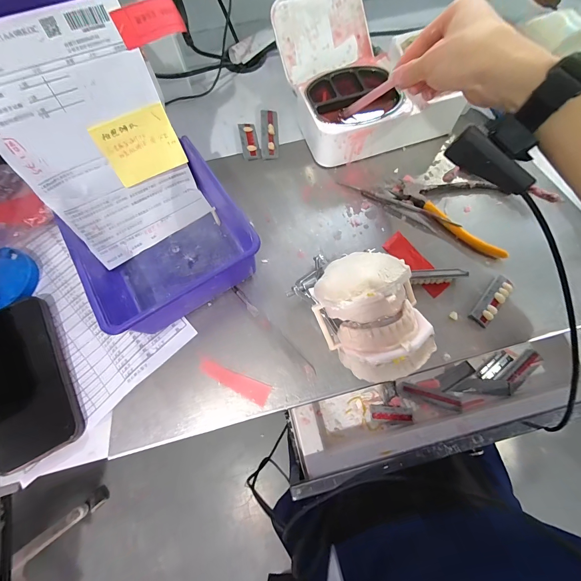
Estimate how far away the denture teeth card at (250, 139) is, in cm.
39.8
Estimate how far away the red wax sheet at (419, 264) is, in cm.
33.4
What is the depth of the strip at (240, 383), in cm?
29.6
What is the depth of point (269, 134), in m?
0.394
